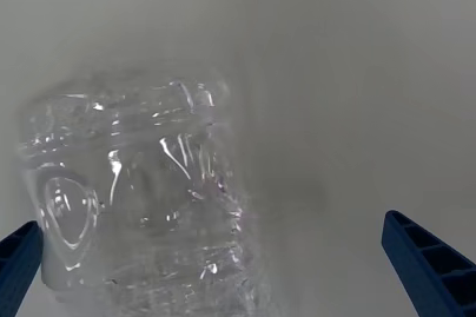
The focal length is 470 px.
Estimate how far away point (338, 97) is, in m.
0.162
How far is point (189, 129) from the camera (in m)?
0.168
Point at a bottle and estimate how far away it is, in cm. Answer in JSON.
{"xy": [150, 273], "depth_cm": 16.6}
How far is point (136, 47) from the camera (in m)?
0.172
